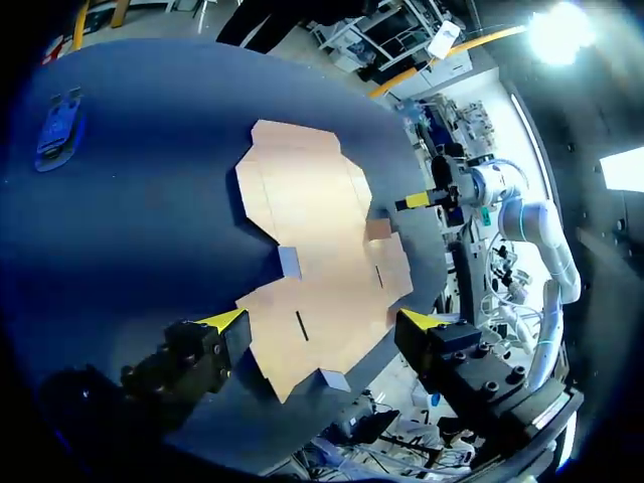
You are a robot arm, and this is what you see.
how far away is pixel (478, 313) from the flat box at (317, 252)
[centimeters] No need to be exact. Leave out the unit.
167

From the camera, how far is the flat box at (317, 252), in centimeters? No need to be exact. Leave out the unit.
29

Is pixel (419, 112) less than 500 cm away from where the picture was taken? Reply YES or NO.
YES

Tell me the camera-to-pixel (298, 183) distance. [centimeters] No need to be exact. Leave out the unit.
29

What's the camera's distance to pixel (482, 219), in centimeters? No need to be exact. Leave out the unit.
339

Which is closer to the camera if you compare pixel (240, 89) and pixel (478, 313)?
pixel (240, 89)

